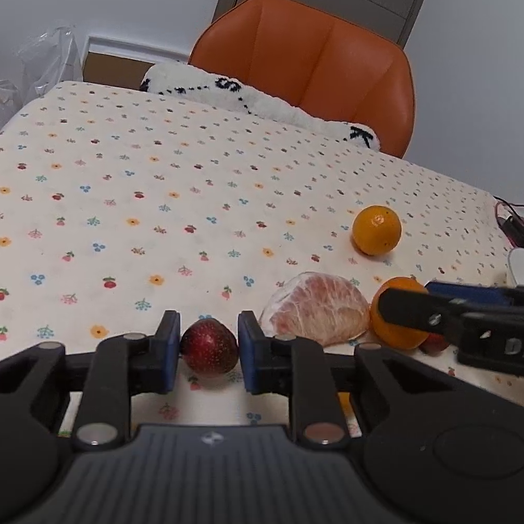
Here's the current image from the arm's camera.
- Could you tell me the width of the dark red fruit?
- Around 2.3 centimetres.
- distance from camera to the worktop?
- Around 24.8 centimetres.
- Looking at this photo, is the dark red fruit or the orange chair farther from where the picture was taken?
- The orange chair.
